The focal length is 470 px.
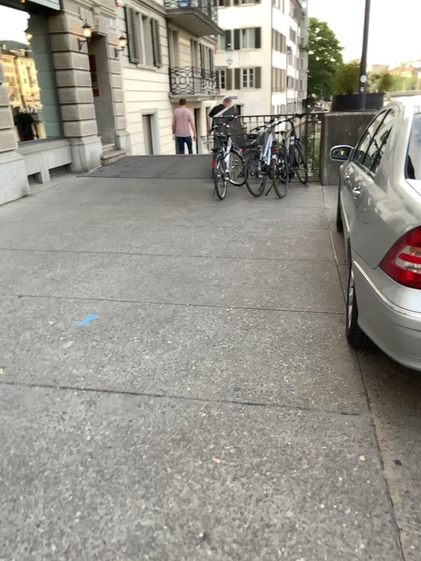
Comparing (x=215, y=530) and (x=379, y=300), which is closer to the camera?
(x=215, y=530)

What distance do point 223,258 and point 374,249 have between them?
2.34 metres

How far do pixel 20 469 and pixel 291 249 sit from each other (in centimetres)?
326

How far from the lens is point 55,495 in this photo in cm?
181

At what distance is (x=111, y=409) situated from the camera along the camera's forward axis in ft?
7.51

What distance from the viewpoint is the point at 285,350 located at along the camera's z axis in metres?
2.79

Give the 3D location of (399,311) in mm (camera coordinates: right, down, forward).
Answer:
(743, 128, 1841)

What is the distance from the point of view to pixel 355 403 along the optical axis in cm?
230

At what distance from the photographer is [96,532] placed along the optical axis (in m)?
1.65

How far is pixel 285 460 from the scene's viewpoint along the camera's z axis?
1947mm

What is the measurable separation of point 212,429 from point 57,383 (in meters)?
0.93

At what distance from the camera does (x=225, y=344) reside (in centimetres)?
288

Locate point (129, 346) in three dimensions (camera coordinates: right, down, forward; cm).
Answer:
(-51, 42, 288)

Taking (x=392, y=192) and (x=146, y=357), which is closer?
(x=392, y=192)

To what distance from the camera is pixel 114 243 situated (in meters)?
4.85

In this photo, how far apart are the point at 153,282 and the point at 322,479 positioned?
234 centimetres

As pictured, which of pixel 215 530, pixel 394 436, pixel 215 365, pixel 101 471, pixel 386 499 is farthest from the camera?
pixel 215 365

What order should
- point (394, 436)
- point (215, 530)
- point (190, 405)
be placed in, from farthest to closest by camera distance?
point (190, 405), point (394, 436), point (215, 530)

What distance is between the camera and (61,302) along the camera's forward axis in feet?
11.5

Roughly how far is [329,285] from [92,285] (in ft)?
6.32

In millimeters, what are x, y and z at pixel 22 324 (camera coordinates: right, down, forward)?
(-1295, 311, 3182)

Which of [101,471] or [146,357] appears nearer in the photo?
[101,471]

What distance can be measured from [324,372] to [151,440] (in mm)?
1033
